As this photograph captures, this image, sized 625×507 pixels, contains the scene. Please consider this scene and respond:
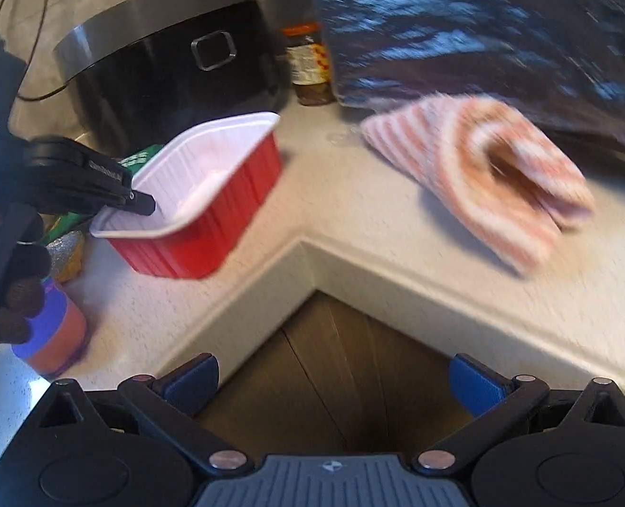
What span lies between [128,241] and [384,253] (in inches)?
7.15

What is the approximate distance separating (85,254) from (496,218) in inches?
15.06

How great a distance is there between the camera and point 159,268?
25.5 centimetres

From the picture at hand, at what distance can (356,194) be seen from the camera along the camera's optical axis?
286mm

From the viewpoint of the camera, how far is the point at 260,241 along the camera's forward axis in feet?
0.888

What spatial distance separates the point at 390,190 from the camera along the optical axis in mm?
279

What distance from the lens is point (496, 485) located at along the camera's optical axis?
4.3cm

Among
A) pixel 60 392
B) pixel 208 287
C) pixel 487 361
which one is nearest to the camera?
pixel 60 392

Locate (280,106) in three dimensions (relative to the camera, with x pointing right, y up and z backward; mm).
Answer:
(-50, 221, -499)

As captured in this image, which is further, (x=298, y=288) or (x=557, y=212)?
(x=298, y=288)

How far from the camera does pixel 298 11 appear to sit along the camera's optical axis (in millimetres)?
486

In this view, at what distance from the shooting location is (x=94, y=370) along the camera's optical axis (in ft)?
0.692

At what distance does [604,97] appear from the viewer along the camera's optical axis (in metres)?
0.161

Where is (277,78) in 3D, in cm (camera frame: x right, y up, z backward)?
(-5.1, 24.1, -44.6)

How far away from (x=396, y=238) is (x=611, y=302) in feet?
0.496

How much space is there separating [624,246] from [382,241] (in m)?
0.180

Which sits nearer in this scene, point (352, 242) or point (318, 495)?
point (318, 495)

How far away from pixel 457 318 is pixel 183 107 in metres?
0.353

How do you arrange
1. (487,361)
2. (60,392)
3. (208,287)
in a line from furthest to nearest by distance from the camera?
(208,287) → (487,361) → (60,392)

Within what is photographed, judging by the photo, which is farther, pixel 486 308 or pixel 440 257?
pixel 440 257

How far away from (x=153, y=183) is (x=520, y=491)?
327mm

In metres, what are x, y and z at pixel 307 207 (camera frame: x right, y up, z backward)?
(-0.005, 0.038, -0.288)

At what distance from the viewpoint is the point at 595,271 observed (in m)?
0.171
